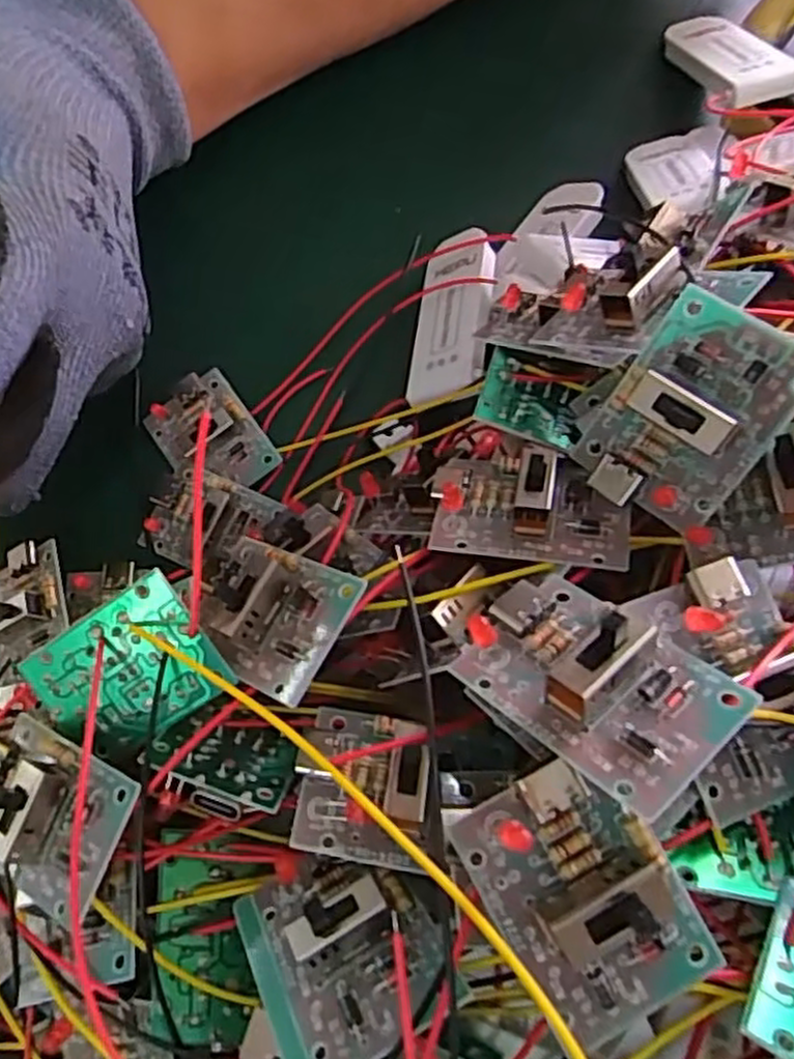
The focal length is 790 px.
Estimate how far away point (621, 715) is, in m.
0.11
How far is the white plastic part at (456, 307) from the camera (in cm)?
21.9
